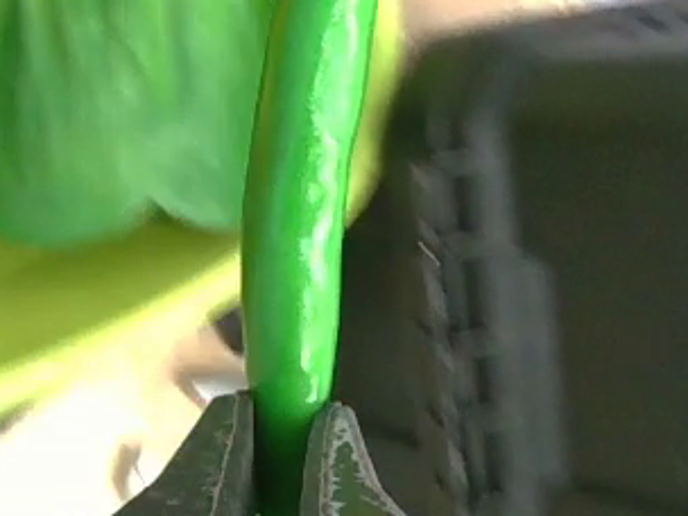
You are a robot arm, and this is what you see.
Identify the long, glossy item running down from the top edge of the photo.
It is a long, smooth green vegetable that looks like a chili pepper or a bean.
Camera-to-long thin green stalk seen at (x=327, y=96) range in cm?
Along the camera's viewing axis, the long thin green stalk seen at (x=327, y=96) is 11.7 cm out.
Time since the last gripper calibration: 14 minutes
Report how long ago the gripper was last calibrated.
14 minutes ago
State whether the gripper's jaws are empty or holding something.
Holding something
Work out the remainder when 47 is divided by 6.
The remainder is 5, since 6 times 7 is 42.
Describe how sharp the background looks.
Blurry and out of focus
